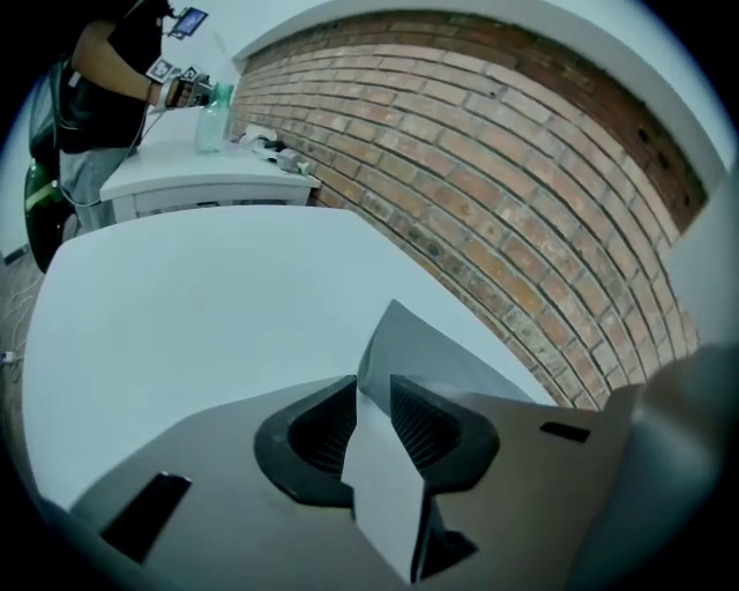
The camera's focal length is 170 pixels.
At what distance from the camera does the spot at pixel [320, 346] appear? [cm] Answer: 14.2 centimetres.
Find the distance between the spot at pixel [311, 305] and the camera. [cm] Answer: 17.0 centimetres.
What's the z-distance of the spot at pixel [415, 172] from the camera? [cm] Answer: 36.8 centimetres.
Figure out whether the spot at pixel [284, 193] or the spot at pixel [267, 358] is nearer the camera. Answer: The spot at pixel [267, 358].
More than 35 centimetres between the camera and the spot at pixel [320, 339]? Reply YES or NO. Answer: NO.
Between the spot at pixel [320, 339] and the spot at pixel [415, 172], how far is it? [cm] Answer: 42.9 centimetres.
Quick one: depth of the spot at pixel [413, 326]? [cm] Answer: 21.5 centimetres.
